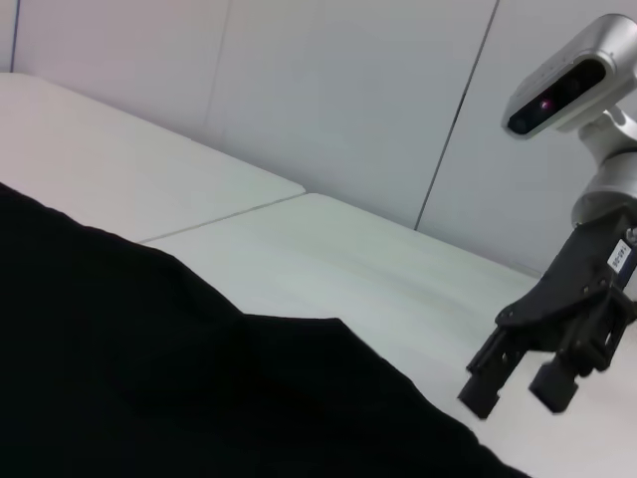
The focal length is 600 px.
The 3D distance between point 192,58 and point 170,50 comes to 0.041 metres.
The estimated depth of point 38,385 from the camera is 0.348 metres.
Judging by eye, point 170,50 is 0.974 metres from the camera.
The direct distance between point 124,188 and point 319,120 works out to 0.338 metres.
A straight line from point 51,407 to point 38,385 would be 0.021 metres long.
The estimated depth of point 301,115 from the camera is 0.922 metres.
When point 192,58 and point 124,188 are compared by camera distance, the farther is point 192,58.
The image puts point 51,407 at a depth of 0.335 metres.
